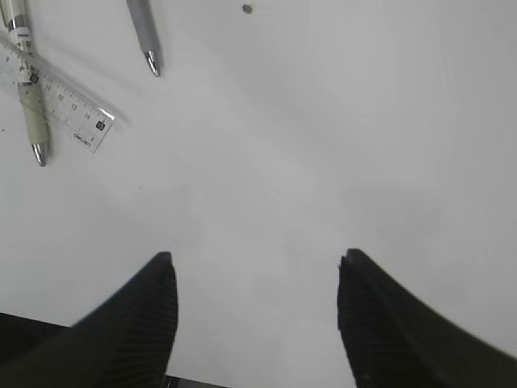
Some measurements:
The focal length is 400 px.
Query: Could you tell me the side and height adjustment to line the gripper up with the grey pen at column 146, row 35? Roughly is fine.
Result: Left: 7 centimetres / up: 5 centimetres.
Query: With depth held fixed, what translation aligns the gripper with the ruler at column 73, row 112? Roughly is fine.
Result: Left: 11 centimetres / up: 1 centimetre.
Query: Quick check: fingertips to the grey pen at column 146, row 35, along the approach axis, how far? Roughly is fine.
Result: Approximately 17 centimetres.
Query: how far is the ruler at column 73, row 112 in front of gripper along the direction its pointing
Roughly is fine.
Result: Approximately 15 centimetres.
